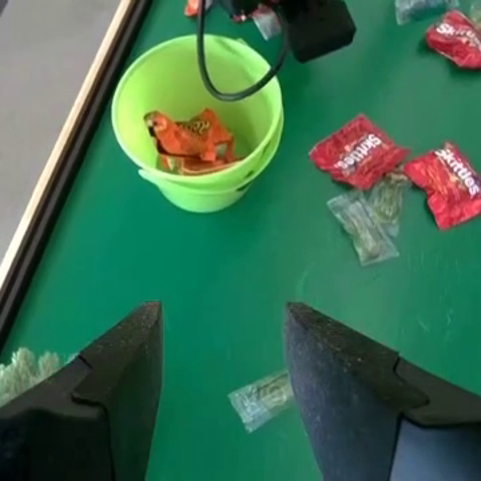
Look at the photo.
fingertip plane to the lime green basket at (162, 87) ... 36 centimeters.
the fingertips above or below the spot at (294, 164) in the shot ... Below.
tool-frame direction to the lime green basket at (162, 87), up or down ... Up.
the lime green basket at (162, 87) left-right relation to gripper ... Left.
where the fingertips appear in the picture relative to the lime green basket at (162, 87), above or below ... Below.
